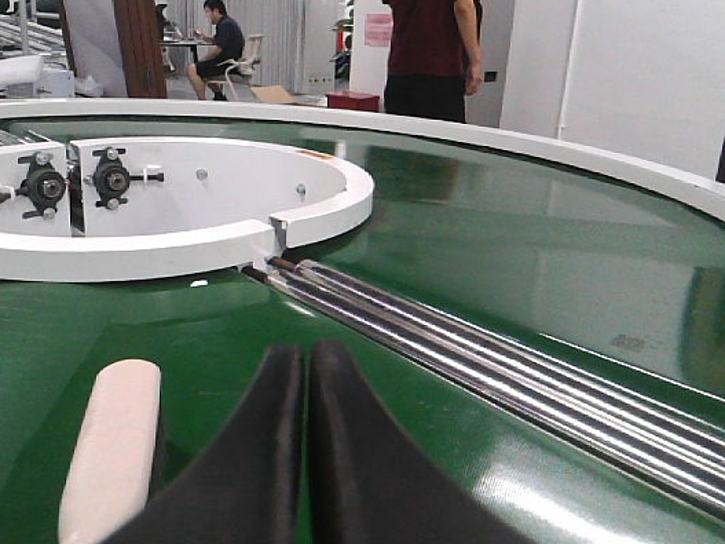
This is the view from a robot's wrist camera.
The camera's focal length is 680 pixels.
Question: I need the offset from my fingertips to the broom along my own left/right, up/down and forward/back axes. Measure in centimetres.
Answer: 9 cm to the left, 15 cm down and 16 cm forward from the fingertips.

